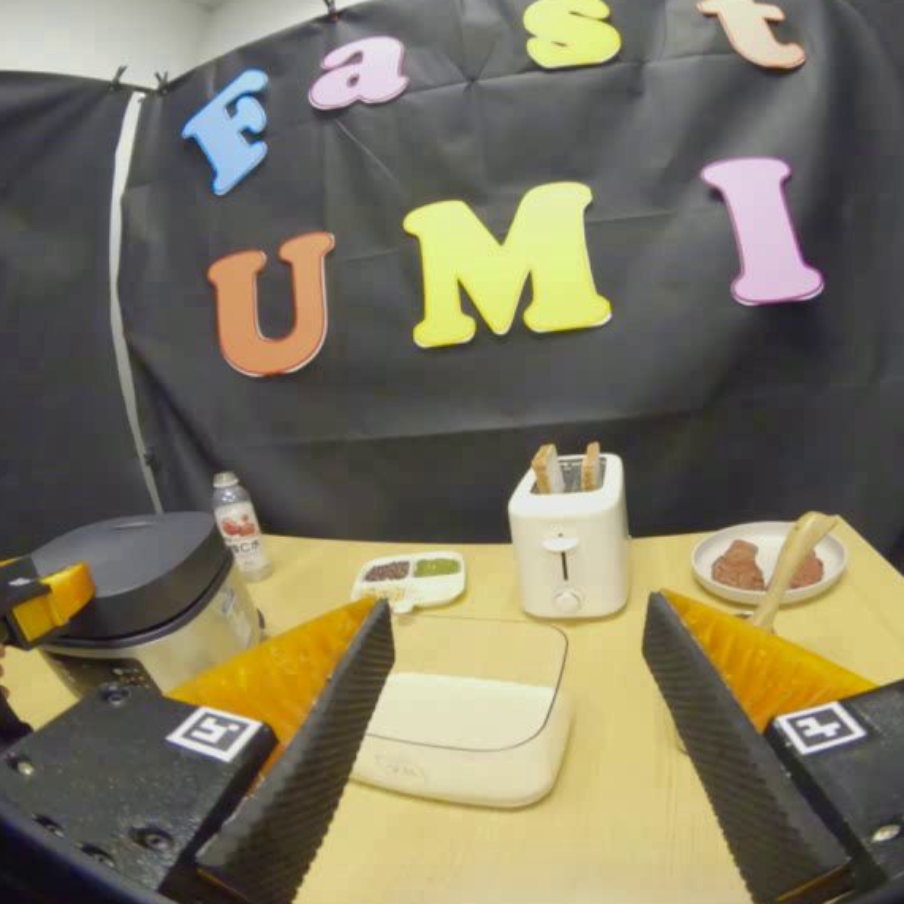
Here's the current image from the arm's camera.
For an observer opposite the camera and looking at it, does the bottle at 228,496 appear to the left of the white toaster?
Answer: no
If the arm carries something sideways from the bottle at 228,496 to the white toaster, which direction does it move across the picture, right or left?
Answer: right
